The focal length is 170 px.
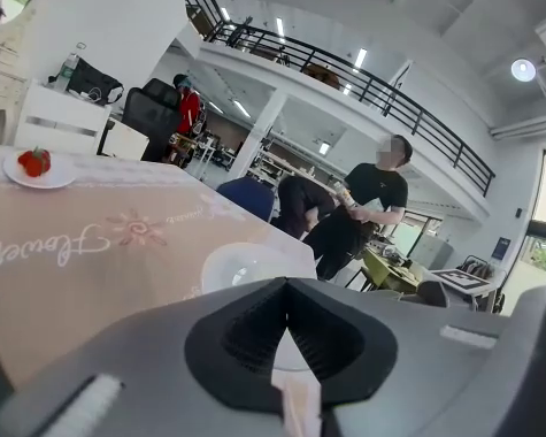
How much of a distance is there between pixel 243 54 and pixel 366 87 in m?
2.504

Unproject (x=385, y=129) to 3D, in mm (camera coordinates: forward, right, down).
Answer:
(2401, 1950, -1514)

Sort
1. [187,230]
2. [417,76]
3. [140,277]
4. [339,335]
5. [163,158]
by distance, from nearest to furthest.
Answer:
[339,335] < [140,277] < [187,230] < [163,158] < [417,76]

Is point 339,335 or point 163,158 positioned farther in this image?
point 163,158

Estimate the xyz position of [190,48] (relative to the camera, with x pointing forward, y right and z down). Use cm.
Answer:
(234.2, -174.8, -328.0)

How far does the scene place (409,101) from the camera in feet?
7.651

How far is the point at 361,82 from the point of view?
2.521m

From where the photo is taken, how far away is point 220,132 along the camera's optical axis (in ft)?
16.314

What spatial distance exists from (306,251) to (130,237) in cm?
50.0

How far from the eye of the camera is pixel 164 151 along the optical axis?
1313 millimetres

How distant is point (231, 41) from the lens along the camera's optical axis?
265.5cm

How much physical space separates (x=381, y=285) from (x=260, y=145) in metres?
2.838

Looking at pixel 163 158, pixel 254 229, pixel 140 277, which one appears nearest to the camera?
pixel 140 277

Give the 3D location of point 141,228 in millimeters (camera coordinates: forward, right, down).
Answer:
(267, -226, 22)

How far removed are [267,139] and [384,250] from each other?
269.7 cm

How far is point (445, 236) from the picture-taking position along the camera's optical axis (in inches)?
126.07

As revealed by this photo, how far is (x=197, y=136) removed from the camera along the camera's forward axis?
193.3 cm

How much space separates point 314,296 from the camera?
0.278 feet

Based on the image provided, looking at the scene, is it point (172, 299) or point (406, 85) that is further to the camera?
point (406, 85)

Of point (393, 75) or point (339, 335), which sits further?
point (393, 75)

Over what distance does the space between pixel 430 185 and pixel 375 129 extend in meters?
1.786

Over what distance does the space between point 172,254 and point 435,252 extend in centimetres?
502.3

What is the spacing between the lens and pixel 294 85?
2548mm
